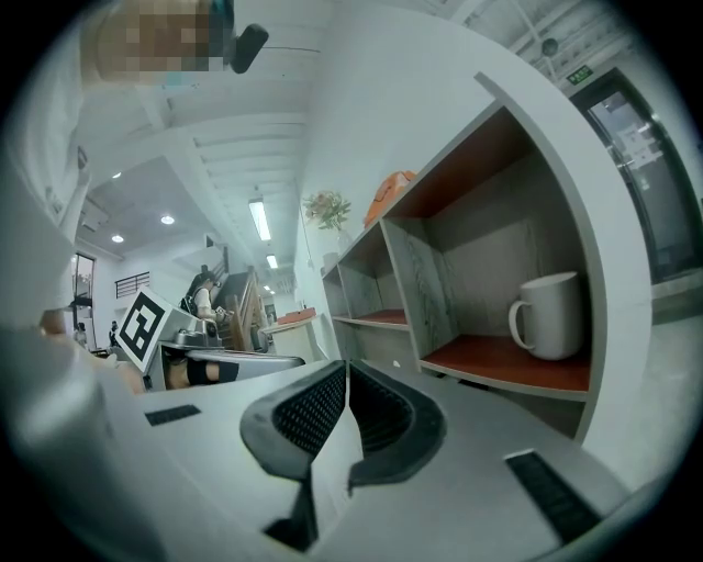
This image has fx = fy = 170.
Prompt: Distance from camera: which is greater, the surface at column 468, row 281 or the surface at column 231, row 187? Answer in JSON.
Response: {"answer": "surface at column 231, row 187"}

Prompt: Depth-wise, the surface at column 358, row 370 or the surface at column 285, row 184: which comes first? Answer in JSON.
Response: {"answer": "surface at column 358, row 370"}

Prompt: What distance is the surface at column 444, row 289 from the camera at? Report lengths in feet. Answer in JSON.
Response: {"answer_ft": 1.1}

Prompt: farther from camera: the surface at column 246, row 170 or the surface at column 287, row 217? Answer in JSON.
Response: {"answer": "surface at column 287, row 217"}

